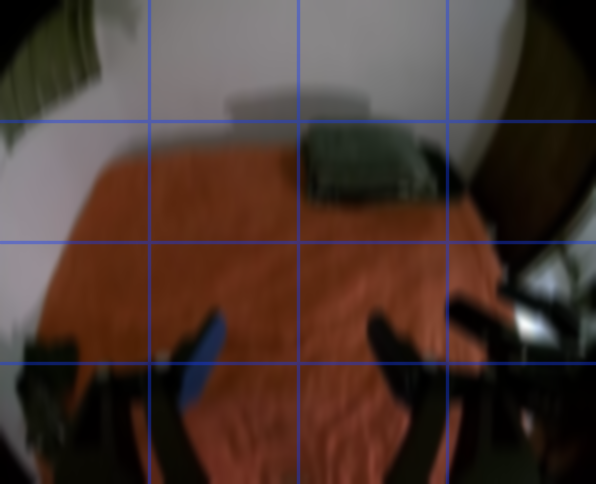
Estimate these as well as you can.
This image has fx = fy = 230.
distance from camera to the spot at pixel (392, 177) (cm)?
around 51.3 cm
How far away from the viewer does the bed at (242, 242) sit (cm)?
around 51.9 cm
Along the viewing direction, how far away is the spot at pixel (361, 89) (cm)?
around 70.7 cm
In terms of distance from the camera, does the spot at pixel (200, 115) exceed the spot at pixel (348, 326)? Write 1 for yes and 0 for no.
1
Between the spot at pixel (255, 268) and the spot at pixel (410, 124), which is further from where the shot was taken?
the spot at pixel (410, 124)
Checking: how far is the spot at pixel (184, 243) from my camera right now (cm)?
around 51.1 cm
